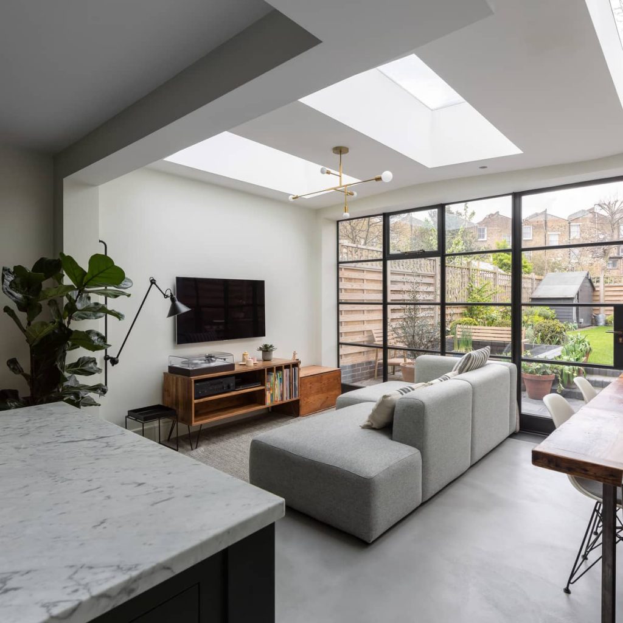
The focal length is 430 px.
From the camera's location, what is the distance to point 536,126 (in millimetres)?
3002

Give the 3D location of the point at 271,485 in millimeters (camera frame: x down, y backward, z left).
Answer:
(1114, -2775, 260)

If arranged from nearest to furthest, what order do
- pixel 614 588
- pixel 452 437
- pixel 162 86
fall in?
1. pixel 614 588
2. pixel 162 86
3. pixel 452 437

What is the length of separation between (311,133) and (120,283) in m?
1.73

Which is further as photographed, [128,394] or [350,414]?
[128,394]

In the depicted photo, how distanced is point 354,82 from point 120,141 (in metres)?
1.64

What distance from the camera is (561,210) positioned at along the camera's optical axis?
411 cm

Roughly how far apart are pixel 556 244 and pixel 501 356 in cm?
121

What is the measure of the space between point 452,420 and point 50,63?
3.11 meters

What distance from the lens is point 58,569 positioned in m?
0.63

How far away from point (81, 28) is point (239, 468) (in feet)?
9.71

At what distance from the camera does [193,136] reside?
8.41 ft

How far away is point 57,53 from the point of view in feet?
6.84

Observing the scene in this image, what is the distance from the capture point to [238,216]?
15.6ft

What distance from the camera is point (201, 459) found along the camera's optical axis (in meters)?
3.62

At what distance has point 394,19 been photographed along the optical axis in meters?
1.50

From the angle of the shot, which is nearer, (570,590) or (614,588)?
(614,588)

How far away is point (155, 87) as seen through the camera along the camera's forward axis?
2.44m

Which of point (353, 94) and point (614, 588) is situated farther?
point (353, 94)

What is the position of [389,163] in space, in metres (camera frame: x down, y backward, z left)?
(-1.33, -3.89, -0.70)

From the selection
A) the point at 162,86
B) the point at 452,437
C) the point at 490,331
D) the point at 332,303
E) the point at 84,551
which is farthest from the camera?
the point at 332,303

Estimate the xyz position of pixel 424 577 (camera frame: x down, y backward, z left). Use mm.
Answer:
(1272, -2066, -539)

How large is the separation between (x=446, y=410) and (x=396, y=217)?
3.03 meters
